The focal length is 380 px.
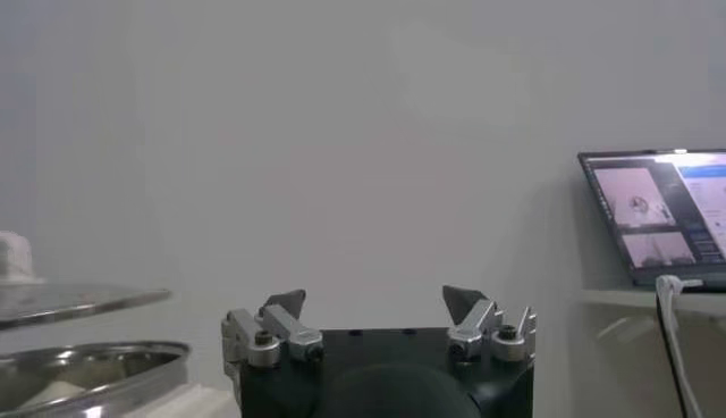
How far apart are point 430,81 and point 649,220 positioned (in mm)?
441

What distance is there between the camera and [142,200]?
0.625 metres

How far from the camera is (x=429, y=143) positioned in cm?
66.3

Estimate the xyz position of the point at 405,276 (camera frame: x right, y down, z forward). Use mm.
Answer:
(67, 102, 629)

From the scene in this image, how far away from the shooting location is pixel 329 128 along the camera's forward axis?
25.57 inches

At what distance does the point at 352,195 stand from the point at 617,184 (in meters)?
0.461

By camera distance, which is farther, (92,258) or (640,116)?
(640,116)

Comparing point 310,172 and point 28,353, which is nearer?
point 28,353

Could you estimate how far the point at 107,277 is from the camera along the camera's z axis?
60.5cm

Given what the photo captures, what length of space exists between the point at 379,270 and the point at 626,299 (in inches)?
14.39

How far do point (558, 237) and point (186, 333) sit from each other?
65.4 cm

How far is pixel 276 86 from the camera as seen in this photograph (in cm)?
64.9

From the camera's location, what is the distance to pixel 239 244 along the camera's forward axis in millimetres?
624

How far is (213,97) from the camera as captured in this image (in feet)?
2.097

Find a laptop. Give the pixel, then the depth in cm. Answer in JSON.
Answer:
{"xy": [665, 215], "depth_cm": 62.5}

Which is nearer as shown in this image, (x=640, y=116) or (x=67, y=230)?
(x=67, y=230)

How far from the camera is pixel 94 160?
63.2 cm

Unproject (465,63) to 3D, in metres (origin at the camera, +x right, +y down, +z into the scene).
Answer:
(0.185, -0.282, 0.688)
